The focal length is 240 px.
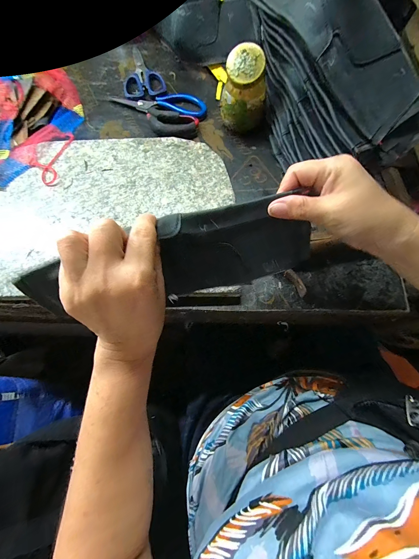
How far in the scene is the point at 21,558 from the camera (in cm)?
26.8

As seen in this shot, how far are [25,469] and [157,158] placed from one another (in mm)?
452

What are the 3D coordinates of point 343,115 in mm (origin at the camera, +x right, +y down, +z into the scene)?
(163, -198, 292)

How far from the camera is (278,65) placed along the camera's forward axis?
14.20 inches

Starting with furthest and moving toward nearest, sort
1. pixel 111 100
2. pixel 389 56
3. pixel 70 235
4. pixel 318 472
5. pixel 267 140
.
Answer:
pixel 111 100 > pixel 267 140 > pixel 389 56 > pixel 318 472 > pixel 70 235

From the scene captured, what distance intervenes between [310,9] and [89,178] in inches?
13.70

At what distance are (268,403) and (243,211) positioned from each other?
10.46 inches

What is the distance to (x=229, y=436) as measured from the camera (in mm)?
319

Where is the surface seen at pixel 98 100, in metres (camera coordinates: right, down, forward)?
(-0.216, -0.349, 0.469)

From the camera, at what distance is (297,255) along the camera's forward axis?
0.25m

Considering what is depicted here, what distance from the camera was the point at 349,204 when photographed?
20.3 centimetres

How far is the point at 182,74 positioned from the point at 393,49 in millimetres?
377

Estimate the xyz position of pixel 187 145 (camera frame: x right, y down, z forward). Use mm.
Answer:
(-36, -219, 394)

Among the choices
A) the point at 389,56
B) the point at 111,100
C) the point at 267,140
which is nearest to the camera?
the point at 389,56

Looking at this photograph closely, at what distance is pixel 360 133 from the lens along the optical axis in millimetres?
290

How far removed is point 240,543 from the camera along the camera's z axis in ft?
0.60

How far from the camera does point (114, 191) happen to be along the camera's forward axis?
363 millimetres

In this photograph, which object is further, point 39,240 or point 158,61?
point 158,61

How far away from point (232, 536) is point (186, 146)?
469mm

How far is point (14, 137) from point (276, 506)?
622 millimetres

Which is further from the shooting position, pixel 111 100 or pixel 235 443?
pixel 111 100

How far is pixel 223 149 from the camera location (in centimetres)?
41.3

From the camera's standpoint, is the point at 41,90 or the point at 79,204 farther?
the point at 41,90
